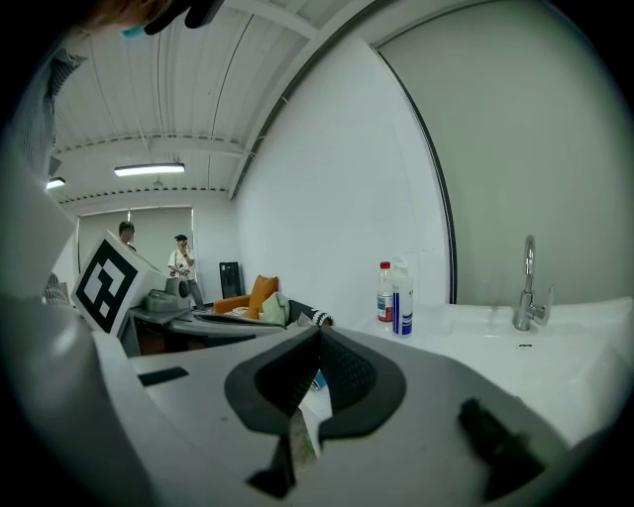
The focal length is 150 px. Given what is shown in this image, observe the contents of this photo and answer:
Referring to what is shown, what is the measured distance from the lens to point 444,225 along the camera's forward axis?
1.510 ft

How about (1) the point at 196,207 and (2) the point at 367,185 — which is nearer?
(2) the point at 367,185

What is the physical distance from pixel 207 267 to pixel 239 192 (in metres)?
1.928

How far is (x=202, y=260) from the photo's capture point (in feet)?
9.946

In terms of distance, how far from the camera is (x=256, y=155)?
6.707 feet

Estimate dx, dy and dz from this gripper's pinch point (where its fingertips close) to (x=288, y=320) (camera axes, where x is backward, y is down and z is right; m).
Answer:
(-1.066, 0.509, -0.246)

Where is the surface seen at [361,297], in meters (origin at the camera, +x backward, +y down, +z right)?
(-0.740, 0.230, 0.218)

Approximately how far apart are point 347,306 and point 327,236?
1.421 ft

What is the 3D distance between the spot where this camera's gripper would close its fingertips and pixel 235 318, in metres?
0.103

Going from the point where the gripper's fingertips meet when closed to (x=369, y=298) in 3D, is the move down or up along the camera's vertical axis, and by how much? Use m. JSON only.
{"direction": "down", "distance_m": 0.173}

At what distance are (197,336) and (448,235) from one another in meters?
0.813

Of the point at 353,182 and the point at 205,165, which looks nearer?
the point at 353,182

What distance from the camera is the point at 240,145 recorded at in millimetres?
1947

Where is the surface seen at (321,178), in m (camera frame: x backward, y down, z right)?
(-0.903, -0.481, 0.016)

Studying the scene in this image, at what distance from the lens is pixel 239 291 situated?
2.991 m

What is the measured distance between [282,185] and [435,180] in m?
1.241

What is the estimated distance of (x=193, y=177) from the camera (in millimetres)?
2506

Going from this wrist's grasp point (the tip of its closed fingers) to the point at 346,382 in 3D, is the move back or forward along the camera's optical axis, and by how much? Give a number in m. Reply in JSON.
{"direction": "back", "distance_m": 0.036}

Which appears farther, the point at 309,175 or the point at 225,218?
the point at 225,218

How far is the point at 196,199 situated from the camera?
305.5cm

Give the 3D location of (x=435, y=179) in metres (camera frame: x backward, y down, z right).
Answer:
(-0.442, -0.276, 0.435)

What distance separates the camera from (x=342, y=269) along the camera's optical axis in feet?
2.723

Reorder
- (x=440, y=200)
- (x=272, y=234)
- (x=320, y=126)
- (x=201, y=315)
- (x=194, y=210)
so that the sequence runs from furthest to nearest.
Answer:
1. (x=194, y=210)
2. (x=272, y=234)
3. (x=320, y=126)
4. (x=440, y=200)
5. (x=201, y=315)

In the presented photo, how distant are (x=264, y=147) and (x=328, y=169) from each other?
5.121ft

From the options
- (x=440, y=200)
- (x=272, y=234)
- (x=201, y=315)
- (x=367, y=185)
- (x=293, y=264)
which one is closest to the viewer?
(x=201, y=315)

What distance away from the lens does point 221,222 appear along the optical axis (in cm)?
332.7

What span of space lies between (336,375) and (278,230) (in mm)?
1457
